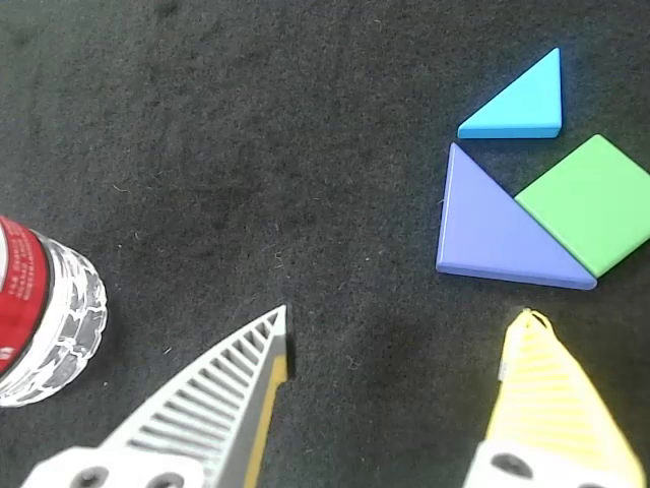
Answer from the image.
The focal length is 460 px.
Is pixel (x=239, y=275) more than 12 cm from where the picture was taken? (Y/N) Y
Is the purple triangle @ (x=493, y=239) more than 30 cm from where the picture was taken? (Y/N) N
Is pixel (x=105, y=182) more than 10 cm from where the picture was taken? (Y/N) Y
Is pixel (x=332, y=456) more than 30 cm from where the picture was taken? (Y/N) N
